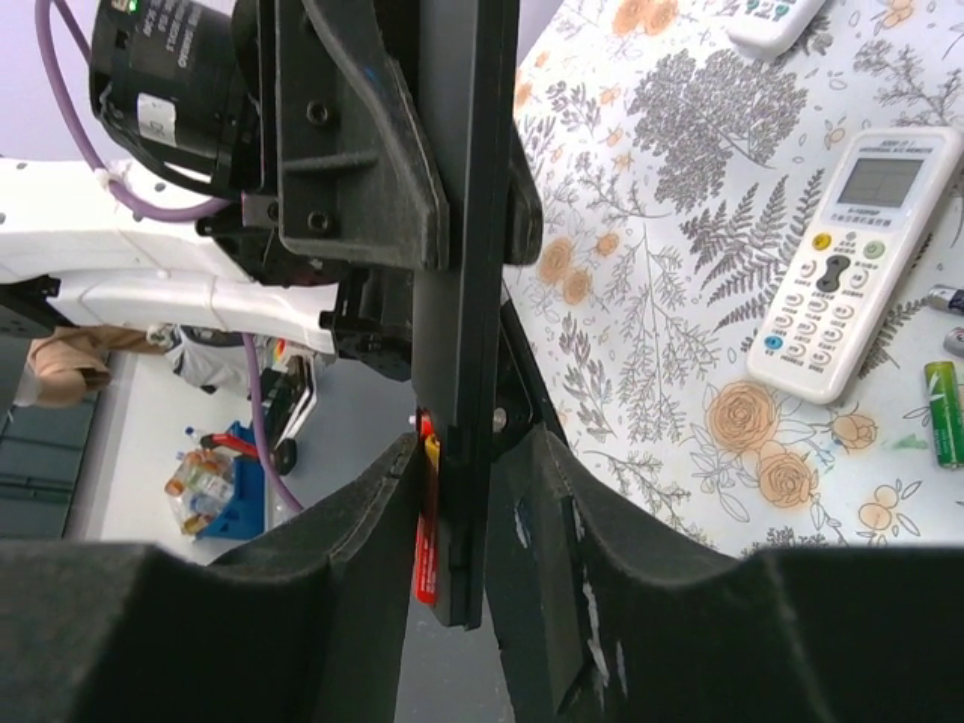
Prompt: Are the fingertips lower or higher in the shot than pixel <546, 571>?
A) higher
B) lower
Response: A

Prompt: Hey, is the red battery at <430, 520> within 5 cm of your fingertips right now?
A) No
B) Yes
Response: B

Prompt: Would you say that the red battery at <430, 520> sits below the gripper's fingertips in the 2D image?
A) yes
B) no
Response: A

